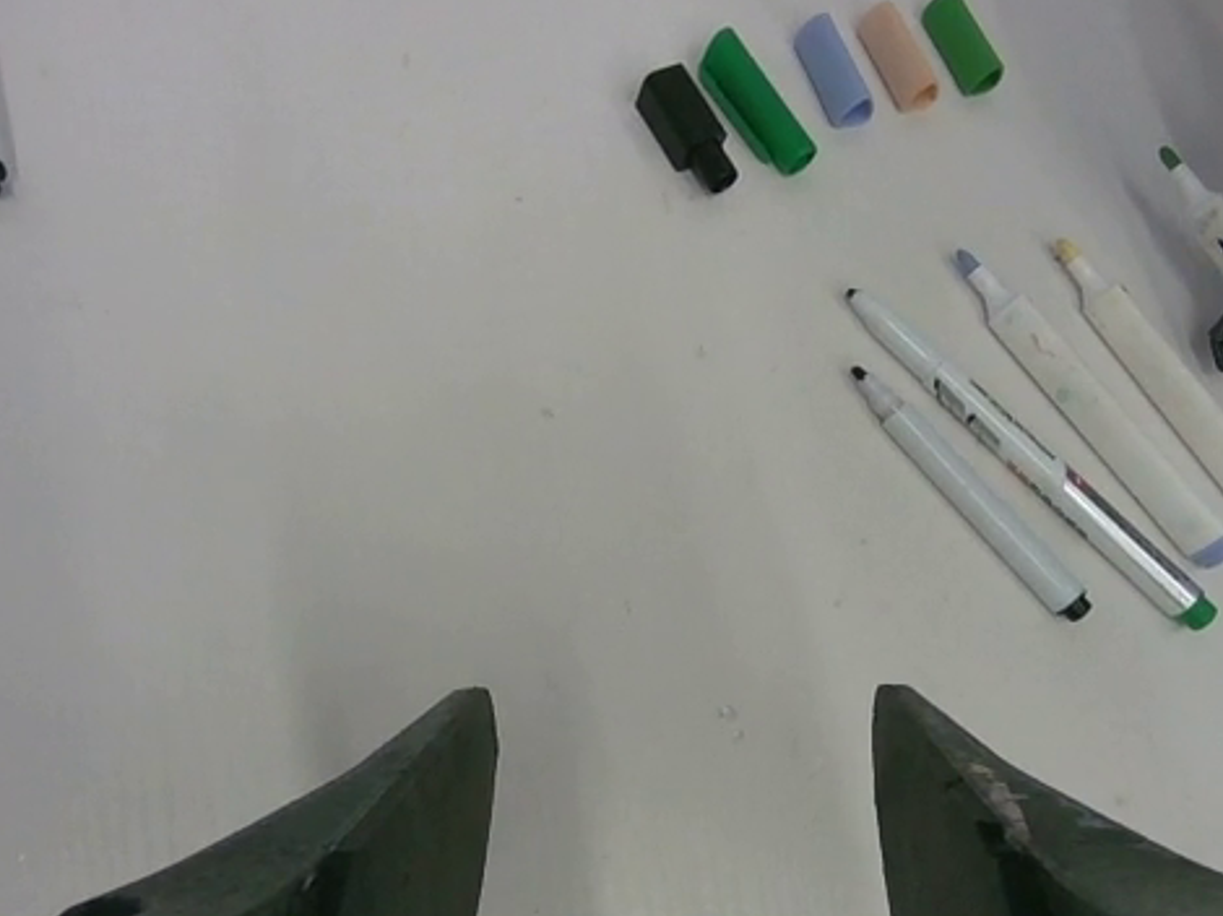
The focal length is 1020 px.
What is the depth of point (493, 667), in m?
0.217
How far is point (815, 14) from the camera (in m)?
0.297
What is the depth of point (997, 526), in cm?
25.8
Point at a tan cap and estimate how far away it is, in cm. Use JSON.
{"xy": [899, 58], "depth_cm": 29.2}
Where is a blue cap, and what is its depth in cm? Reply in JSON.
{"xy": [846, 100], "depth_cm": 28.1}
